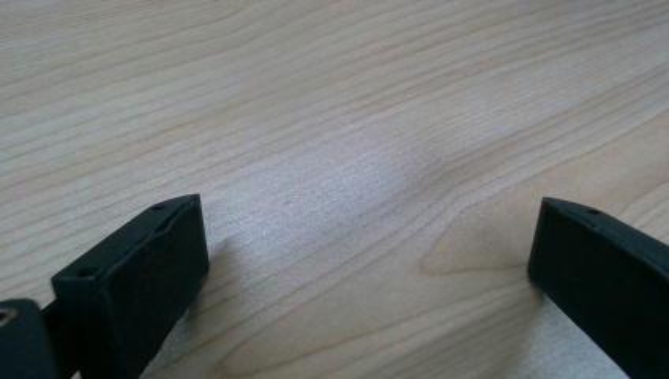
Range to the point at 22,139? (Unit: m)
Answer: 0.118 metres
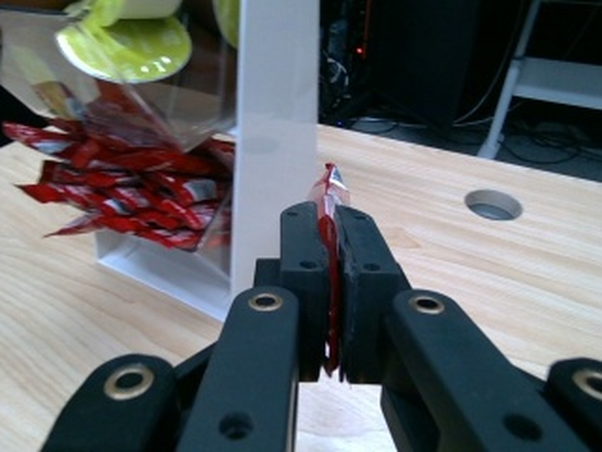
Range to the point at 247,238? (Unit: m)
Answer: 0.261 metres
